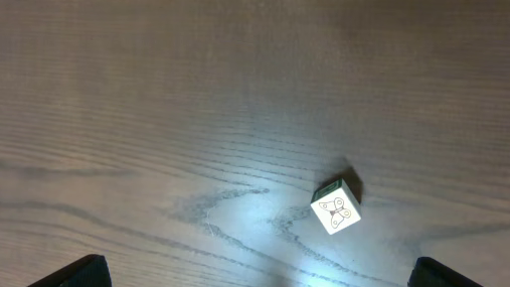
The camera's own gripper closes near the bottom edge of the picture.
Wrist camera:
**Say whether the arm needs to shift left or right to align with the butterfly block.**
right

